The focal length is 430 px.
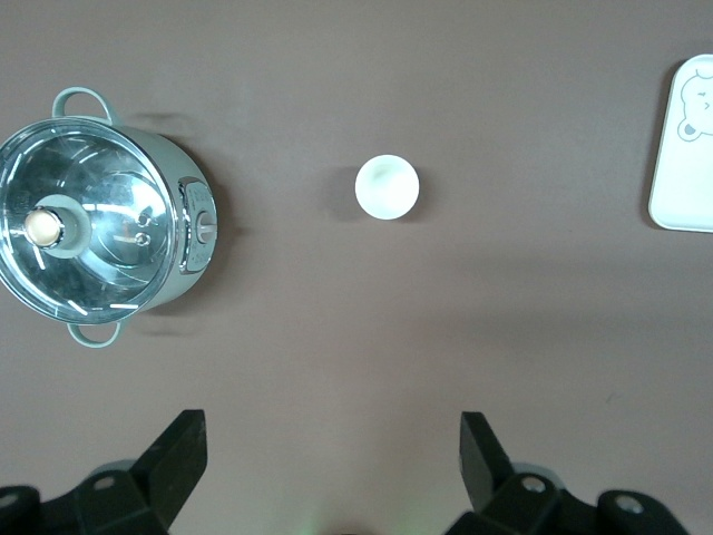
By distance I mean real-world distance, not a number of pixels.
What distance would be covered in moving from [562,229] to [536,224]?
0.118 feet

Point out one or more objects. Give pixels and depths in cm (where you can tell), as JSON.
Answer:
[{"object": "cream bear tray", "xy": [685, 144], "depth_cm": 56.7}, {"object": "glass lid", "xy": [95, 234]}]

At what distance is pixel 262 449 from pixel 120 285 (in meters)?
0.333

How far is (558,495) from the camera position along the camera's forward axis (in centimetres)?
10.2

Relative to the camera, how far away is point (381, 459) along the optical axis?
2.211 ft

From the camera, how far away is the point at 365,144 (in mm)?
598

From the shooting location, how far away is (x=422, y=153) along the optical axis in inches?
23.42

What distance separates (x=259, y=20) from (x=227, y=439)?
0.621 meters

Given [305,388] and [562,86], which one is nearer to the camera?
[562,86]

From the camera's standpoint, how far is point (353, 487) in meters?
0.685

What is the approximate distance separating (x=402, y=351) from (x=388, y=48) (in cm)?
42.4

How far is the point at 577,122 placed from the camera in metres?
0.575

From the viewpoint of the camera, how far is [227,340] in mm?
658

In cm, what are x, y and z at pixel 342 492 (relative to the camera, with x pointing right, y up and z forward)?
(-2.8, -35.2, 68.8)

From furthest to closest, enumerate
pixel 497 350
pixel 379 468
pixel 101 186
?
pixel 379 468 > pixel 497 350 > pixel 101 186

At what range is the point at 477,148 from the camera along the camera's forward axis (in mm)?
589

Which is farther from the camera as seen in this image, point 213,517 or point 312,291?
point 213,517

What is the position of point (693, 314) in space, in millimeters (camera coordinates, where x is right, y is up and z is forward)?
(473, -60, 606)
